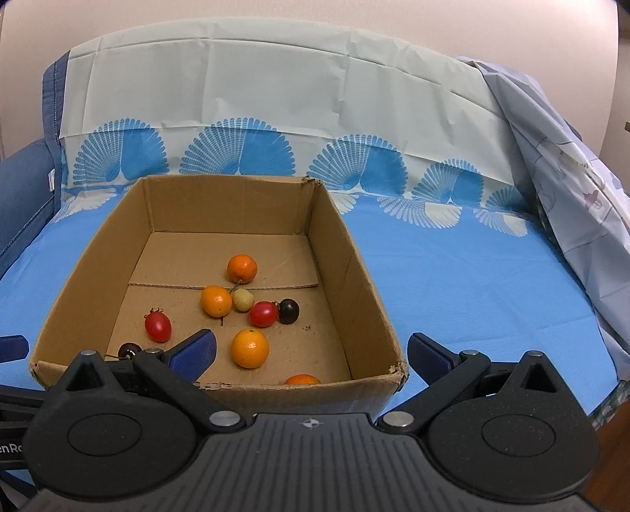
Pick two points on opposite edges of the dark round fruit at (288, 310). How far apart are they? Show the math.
Real span ≈ 2.9 cm
Endpoints: (288, 298), (288, 323)
Span in the image = 323 - 298 = 25 px
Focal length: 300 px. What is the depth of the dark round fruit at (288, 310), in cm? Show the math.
Distance from the camera = focal length · real span / span in the image = 300 · 2.9 / 25 = 34.8 cm
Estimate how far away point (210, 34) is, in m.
0.491
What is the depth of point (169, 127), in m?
0.567
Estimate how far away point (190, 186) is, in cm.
41.6
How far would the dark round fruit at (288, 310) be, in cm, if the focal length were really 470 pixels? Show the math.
Distance from the camera = focal length · real span / span in the image = 470 · 2.9 / 25 = 54.5 cm
